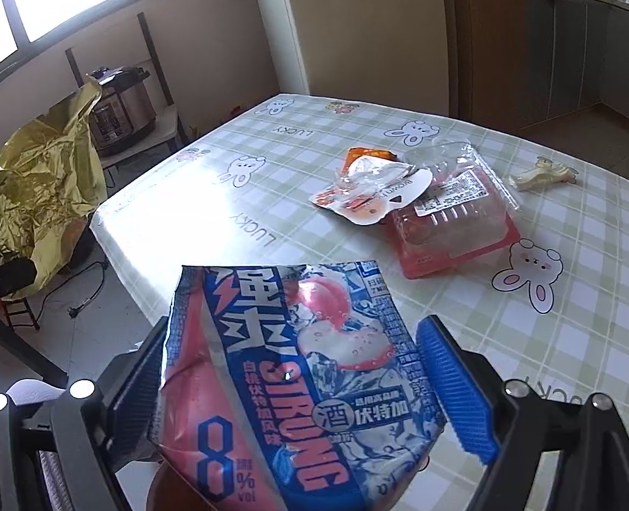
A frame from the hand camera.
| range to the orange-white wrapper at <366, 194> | 37 centimetres |
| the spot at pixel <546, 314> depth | 28 centimetres |
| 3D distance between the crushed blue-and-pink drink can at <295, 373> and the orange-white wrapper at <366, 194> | 31 centimetres |
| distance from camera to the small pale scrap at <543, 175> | 40 centimetres |
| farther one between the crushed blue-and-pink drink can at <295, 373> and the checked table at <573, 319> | the checked table |
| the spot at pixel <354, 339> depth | 10 centimetres |
